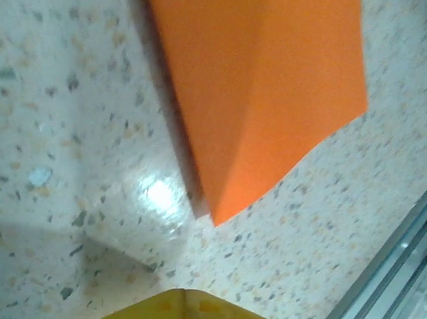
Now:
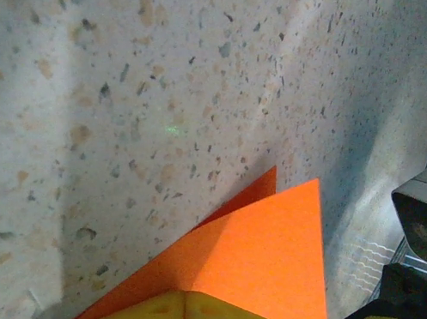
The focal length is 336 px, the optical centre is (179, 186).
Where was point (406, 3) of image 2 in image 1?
out of view
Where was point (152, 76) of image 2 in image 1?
moved
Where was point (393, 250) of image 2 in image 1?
out of view
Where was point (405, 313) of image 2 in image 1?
out of view
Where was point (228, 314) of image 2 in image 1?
on the gripper
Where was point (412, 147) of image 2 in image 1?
out of view
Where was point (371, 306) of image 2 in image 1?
moved
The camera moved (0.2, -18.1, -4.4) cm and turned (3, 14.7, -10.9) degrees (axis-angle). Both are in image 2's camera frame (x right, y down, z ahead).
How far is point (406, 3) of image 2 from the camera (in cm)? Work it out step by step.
Match in image 1: out of view, so can't triangulate
Depth ~ 17.9 cm
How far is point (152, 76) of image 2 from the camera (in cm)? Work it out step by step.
Match in image 1: it moved, so can't triangulate
Depth ~ 6.7 cm
